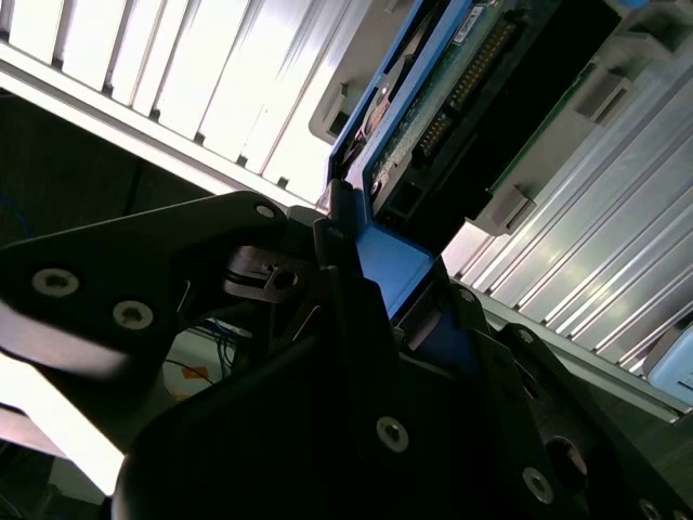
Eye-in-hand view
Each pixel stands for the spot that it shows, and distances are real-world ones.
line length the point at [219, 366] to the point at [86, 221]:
628mm
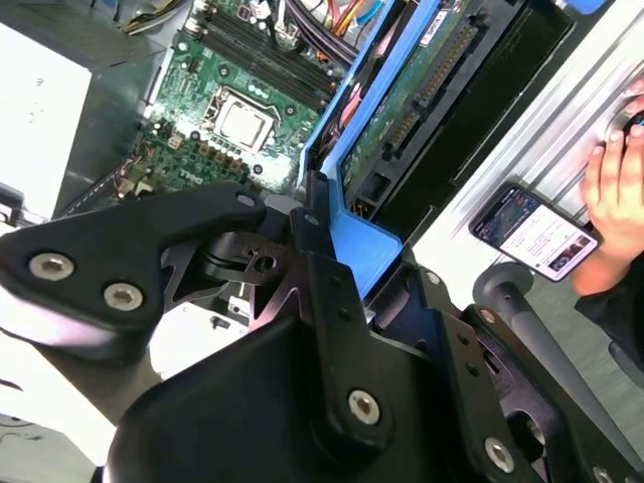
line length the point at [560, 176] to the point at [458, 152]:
421mm
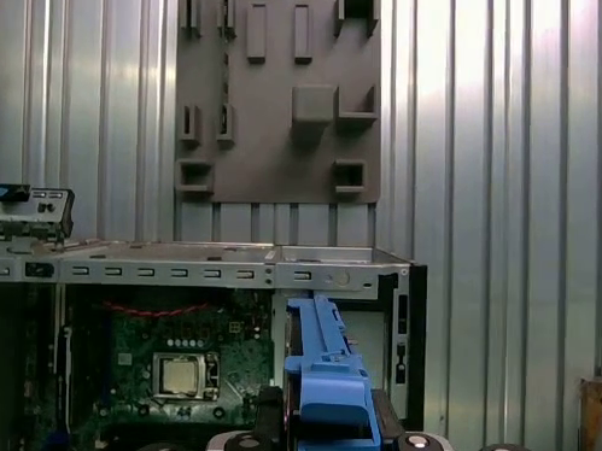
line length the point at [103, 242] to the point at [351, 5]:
336mm
